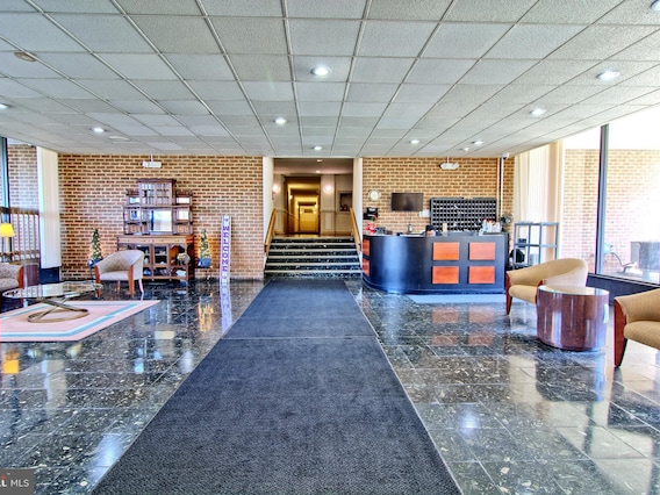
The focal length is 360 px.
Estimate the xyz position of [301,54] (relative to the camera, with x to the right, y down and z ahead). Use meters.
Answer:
(-0.27, -1.85, 3.41)

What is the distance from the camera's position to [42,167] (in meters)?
7.64

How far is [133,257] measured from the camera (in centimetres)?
663

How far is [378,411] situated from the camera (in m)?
2.37

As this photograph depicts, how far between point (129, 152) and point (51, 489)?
7.90m

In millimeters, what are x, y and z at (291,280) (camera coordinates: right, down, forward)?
(-909, 767, 8277)

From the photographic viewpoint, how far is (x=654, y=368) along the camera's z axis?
3.23 meters

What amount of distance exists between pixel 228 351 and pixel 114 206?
259 inches

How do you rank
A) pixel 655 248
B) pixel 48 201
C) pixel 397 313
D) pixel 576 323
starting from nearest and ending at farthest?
pixel 576 323 → pixel 397 313 → pixel 655 248 → pixel 48 201

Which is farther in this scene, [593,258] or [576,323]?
[593,258]

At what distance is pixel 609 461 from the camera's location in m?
1.90

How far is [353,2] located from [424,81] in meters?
1.70

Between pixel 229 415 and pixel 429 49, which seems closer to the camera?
pixel 229 415

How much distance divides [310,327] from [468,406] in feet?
7.56

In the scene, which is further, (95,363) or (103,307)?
(103,307)

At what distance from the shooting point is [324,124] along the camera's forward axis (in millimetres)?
5847

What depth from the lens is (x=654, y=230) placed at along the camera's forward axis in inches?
260

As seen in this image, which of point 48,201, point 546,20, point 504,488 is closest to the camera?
point 504,488

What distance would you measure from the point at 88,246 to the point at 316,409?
8222 millimetres

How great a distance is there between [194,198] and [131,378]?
6.20 meters

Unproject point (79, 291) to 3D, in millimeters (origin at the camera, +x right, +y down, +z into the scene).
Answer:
(-3153, 548, 4457)

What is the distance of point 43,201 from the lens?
25.2 feet

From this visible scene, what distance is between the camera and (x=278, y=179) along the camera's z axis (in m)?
14.4
